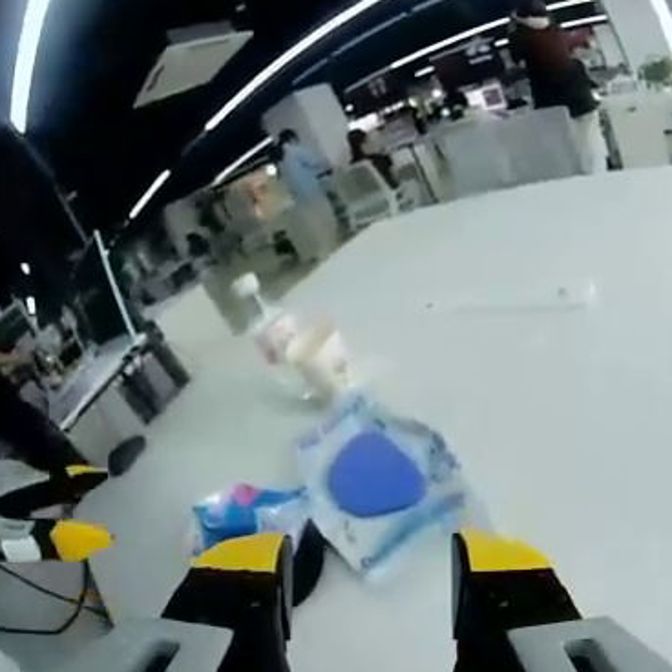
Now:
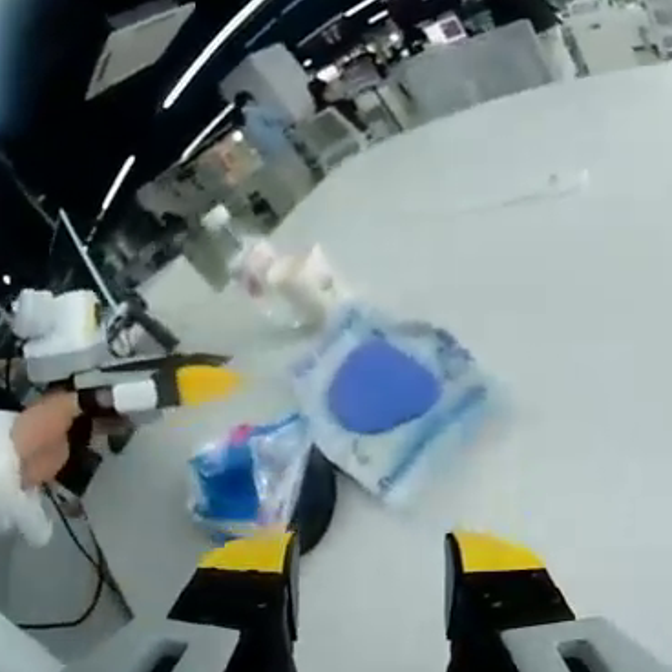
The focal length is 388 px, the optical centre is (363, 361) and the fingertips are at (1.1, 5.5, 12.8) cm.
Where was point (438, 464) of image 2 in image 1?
[415, 552]
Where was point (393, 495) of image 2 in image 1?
[373, 575]
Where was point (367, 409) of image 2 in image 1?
[360, 493]
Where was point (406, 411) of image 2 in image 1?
[394, 502]
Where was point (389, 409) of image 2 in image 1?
[380, 497]
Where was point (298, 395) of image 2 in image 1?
[300, 467]
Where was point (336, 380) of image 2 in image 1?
[337, 462]
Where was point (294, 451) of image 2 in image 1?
[293, 522]
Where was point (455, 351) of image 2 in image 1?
[444, 455]
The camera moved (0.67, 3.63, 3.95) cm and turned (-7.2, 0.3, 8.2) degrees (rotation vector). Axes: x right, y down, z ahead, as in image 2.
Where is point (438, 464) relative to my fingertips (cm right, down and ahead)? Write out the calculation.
In image 1: (415, 552)
Lens distortion: too large to triangulate
Estimated depth: about 23.5 cm
Right of the camera: about 4.7 cm
Down from the camera: about 6.5 cm
From the fingertips = (right, down, depth) - fingertips = (4.7, 6.5, 23.5) - (1.1, 5.5, 12.8) = (3.6, 1.0, 10.7) cm
Is that point where the fingertips would close? no
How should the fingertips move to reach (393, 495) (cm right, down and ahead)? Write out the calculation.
In image 1: (373, 575)
Lens distortion: too large to triangulate
Estimated depth: about 20.2 cm
Right of the camera: about 1.6 cm
Down from the camera: about 7.3 cm
From the fingertips = (right, down, depth) - fingertips = (1.6, 7.3, 20.2) - (1.1, 5.5, 12.8) = (0.5, 1.8, 7.4) cm
Is that point where the fingertips would close? no
